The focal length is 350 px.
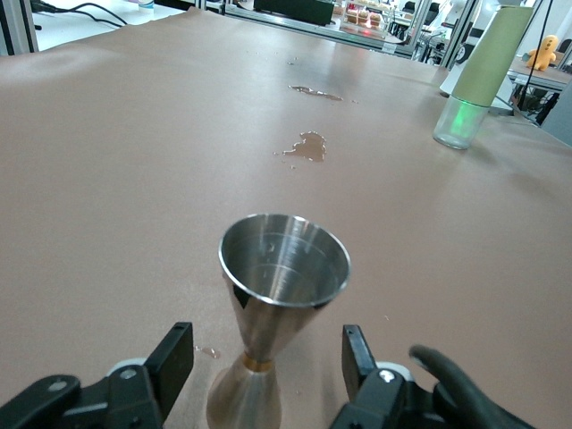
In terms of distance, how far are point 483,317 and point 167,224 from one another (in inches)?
11.14

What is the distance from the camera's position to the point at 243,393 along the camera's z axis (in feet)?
0.589

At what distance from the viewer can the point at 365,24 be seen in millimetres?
2320

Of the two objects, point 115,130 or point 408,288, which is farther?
point 115,130

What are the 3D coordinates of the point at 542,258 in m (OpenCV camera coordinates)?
(0.286, 0.045, 0.386)

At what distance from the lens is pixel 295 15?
2.107m

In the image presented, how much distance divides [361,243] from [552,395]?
0.181 metres

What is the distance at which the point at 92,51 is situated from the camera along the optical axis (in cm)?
69.7

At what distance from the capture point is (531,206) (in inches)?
19.77

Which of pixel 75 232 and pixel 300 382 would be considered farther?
pixel 75 232

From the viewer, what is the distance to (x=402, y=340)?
0.254 m

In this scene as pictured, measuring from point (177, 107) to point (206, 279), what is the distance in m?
0.370

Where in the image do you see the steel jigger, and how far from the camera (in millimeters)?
(284, 268), 144 millimeters

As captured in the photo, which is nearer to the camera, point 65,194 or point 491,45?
point 65,194

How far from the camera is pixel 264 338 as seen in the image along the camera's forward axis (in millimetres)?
133

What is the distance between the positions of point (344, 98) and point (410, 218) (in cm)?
47.2

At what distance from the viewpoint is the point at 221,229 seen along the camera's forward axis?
1.036 ft

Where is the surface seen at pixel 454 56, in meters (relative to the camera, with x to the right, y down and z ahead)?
(0.767, -0.748, 1.590)
